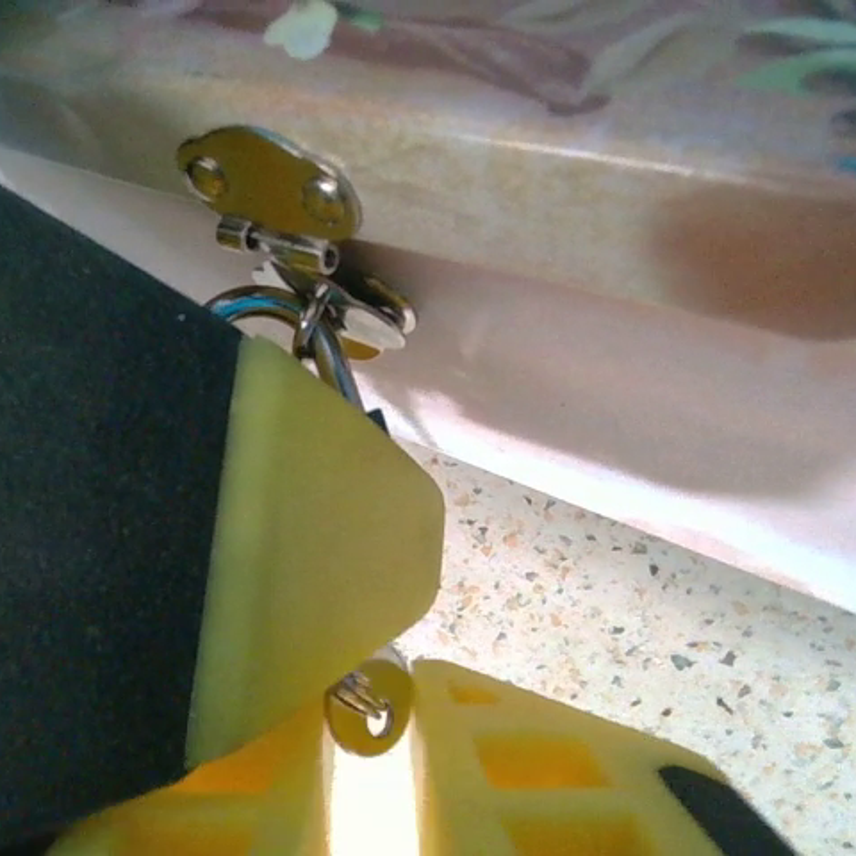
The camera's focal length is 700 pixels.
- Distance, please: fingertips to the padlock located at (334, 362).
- 4.5 cm
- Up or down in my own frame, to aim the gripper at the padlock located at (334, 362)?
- up
